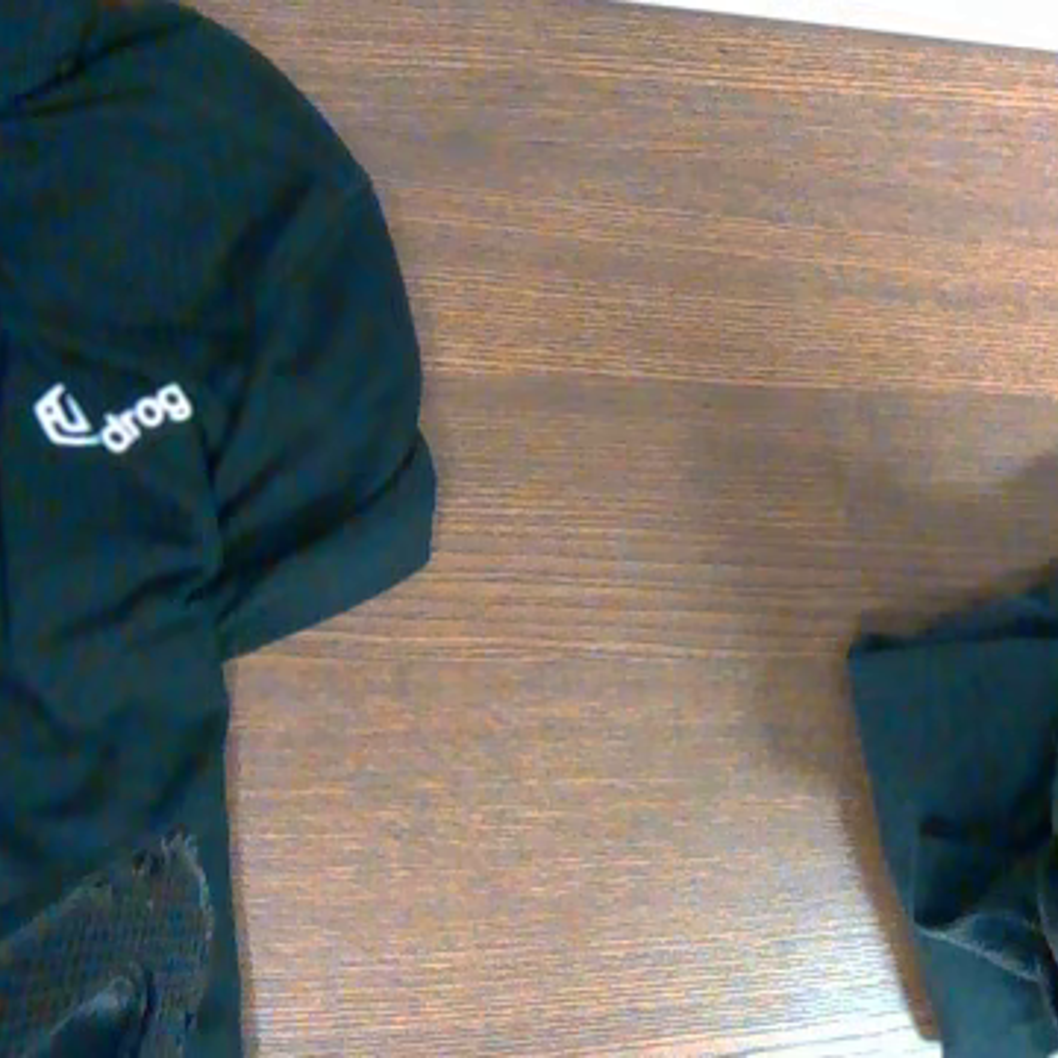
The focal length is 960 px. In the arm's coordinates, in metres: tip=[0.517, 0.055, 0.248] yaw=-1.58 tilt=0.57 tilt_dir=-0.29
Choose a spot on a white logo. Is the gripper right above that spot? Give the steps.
White logo: at (160, 409)
Where the gripper would land: (546, 686)
Gap right in the picture ≈ -0.128 m
Gap up in the picture ≈ 0.091 m
Picture right, in the arm's axes = (cos(yaw), sin(yaw)) = (cos(-1.58), sin(-1.58)) = (-0.009, -1.000)
Picture up, in the arm's axes = (-sin(yaw), cos(yaw)) = (1.000, -0.009)
Move = gap right · picture right + gap up · picture up = -0.128 · (-0.009, -1.000) + 0.091 · (1.000, -0.009) = (0.092, 0.127) m
Goal = tip + move = (0.517, 0.055) + (0.092, 0.127) = (0.609, 0.182) m
Length of the move = √(0.092² + 0.127²) = 0.157 m
Lined up (within 0.02 m)? 0.157 ≥ 0.02, so no
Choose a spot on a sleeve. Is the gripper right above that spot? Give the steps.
Sleeve: at (324, 474)
Where the gripper would land: (546, 686)
Gap right in the picture ≈ -0.077 m
Gap up in the picture ≈ 0.072 m
Picture right, in the arm's axes = (cos(yaw), sin(yaw)) = (cos(-1.58), sin(-1.58)) = (-0.009, -1.000)
Picture up, in the arm's axes = (-sin(yaw), cos(yaw)) = (1.000, -0.009)
Move = gap right · picture right + gap up · picture up = -0.077 · (-0.009, -1.000) + 0.072 · (1.000, -0.009) = (0.073, 0.076) m
Goal = tip + move = (0.517, 0.055) + (0.073, 0.076) = (0.590, 0.131) m
Length of the move = √(0.073² + 0.076²) = 0.105 m
Lined up (within 0.02 m)? 0.105 ≥ 0.02, so no
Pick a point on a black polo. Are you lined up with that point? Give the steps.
Black polo: at (80, 465)
Where the gripper would land: (546, 686)
Gap right in the picture ≈ -0.152 m
Gap up in the picture ≈ 0.072 m
Picture right, in the arm's axes = (cos(yaw), sin(yaw)) = (cos(-1.58), sin(-1.58)) = (-0.009, -1.000)
Picture up, in the arm's axes = (-sin(yaw), cos(yaw)) = (1.000, -0.009)
Move = gap right · picture right + gap up · picture up = -0.152 · (-0.009, -1.000) + 0.072 · (1.000, -0.009) = (0.073, 0.151) m
Goal = tip + move = (0.517, 0.055) + (0.073, 0.151) = (0.590, 0.206) m
Length of the move = √(0.073² + 0.151²) = 0.168 m
Lined up (within 0.02 m)? 0.168 ≥ 0.02, so no
